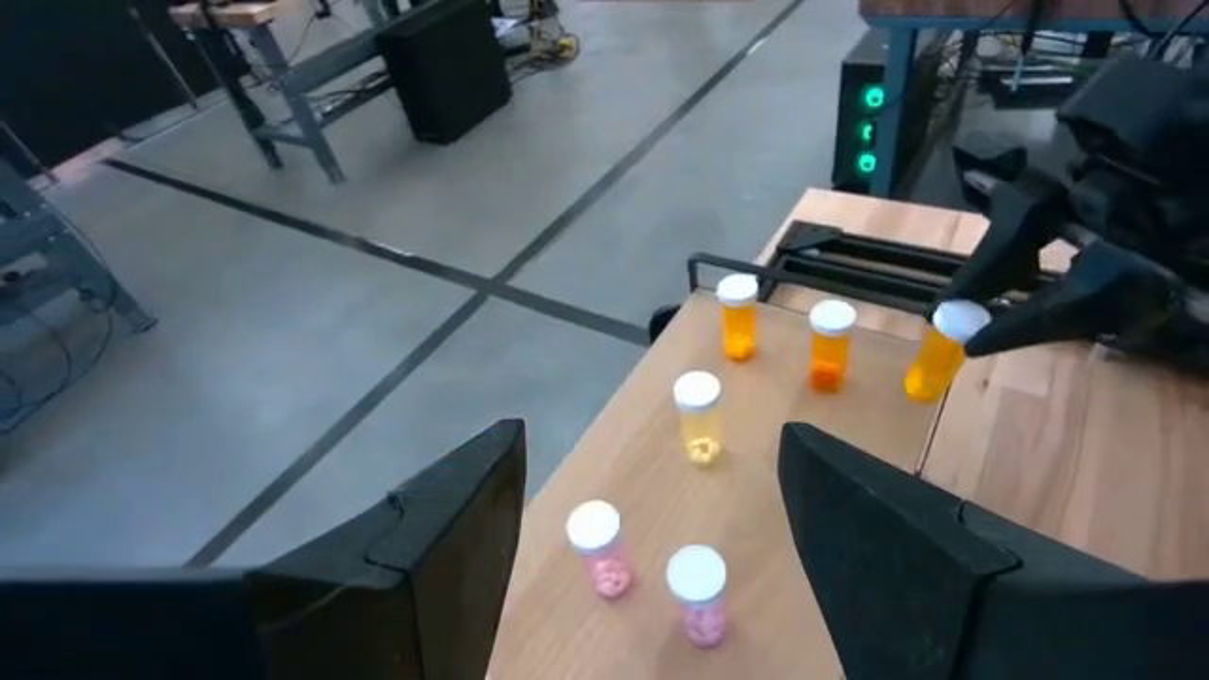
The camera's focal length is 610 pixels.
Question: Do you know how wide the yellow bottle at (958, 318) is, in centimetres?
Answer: About 2.4 cm

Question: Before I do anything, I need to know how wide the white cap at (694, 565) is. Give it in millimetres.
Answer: About 26 mm

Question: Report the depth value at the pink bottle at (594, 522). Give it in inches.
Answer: About 11.9 in

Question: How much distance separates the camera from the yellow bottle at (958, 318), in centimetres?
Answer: About 30.6 cm

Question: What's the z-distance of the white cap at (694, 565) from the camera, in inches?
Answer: About 10.9 in

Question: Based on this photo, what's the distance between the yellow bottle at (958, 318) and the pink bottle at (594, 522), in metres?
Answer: About 0.209 m

